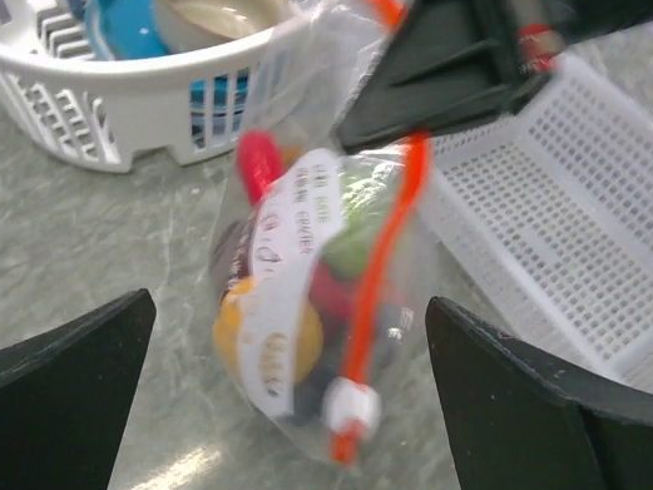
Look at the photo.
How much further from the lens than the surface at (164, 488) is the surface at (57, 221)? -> 9.4 cm
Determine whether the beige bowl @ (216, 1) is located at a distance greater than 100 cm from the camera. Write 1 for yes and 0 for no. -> 0
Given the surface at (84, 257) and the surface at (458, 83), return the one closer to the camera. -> The surface at (458, 83)
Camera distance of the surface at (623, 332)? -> 50.7 cm
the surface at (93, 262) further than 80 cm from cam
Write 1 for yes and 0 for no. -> 0
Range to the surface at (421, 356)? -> 45.6 cm
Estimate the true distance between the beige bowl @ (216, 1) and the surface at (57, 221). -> 29.2 cm
